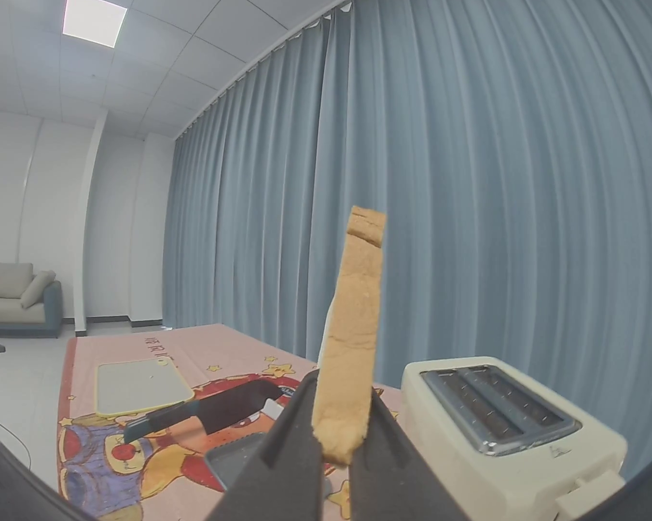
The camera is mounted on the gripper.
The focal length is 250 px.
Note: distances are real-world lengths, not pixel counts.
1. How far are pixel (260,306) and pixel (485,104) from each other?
Around 1688mm, point to point.
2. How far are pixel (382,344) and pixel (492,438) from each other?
Around 978mm, point to point.
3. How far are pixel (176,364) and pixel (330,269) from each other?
Around 852mm, point to point.
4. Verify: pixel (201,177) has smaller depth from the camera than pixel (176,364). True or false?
False
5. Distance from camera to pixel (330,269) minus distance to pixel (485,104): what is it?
That's about 488mm.
